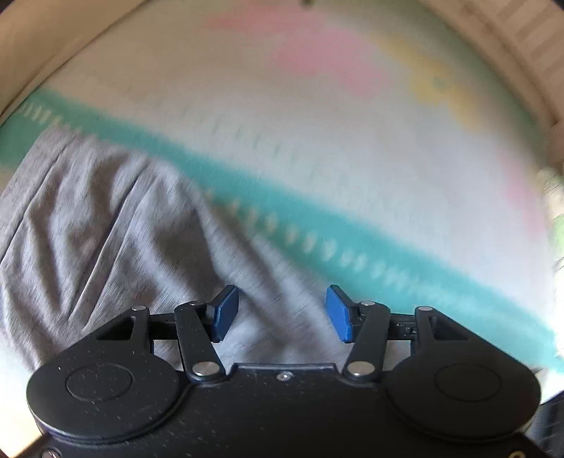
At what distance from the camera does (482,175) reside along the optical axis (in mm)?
285

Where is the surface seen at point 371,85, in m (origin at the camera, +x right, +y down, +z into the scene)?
(0.095, -0.163, 0.248)

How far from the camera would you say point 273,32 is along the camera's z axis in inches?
8.90

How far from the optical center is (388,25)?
362 mm

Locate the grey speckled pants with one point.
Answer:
(105, 229)

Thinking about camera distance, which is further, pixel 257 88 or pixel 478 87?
pixel 478 87

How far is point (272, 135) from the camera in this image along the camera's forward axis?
182 mm

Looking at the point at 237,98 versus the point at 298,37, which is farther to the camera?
the point at 298,37

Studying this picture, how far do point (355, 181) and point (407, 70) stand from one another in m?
0.260

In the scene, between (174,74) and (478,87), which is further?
(478,87)

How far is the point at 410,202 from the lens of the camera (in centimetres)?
21.1

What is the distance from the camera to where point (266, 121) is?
18.4 centimetres

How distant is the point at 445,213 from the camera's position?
8.80 inches

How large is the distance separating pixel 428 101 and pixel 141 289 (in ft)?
1.275

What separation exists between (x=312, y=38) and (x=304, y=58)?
56 millimetres

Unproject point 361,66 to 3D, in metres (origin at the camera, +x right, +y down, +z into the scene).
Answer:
(0.090, -0.199, 0.259)

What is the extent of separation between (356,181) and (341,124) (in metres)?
0.054

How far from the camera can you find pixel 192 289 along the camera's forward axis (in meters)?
0.134
